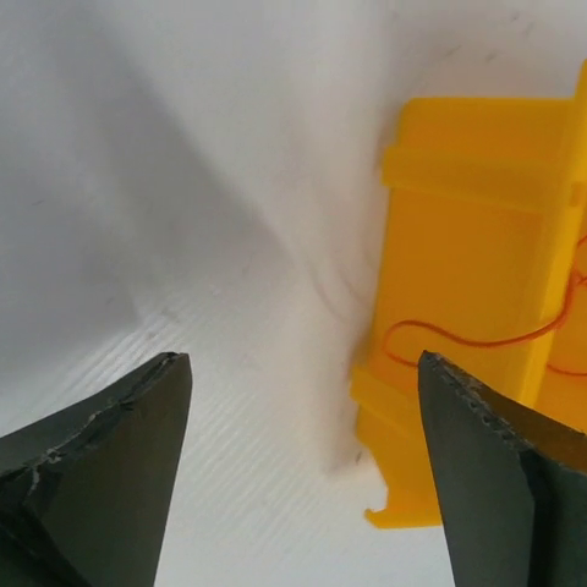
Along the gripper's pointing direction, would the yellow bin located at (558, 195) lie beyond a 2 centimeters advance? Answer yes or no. yes
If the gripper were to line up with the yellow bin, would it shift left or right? right
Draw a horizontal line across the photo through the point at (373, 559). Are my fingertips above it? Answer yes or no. yes
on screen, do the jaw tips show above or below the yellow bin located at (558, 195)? below
